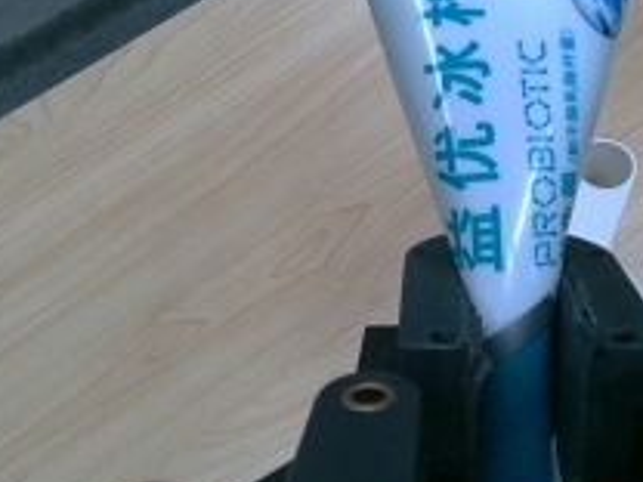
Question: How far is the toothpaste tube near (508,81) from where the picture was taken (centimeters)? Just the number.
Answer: 7.7

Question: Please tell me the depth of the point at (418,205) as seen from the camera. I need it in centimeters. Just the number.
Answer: 34.0

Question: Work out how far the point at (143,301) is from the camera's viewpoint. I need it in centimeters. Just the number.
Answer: 34.8

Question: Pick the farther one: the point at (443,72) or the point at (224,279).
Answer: point at (224,279)

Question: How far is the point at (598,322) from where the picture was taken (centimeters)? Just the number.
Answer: 7.5

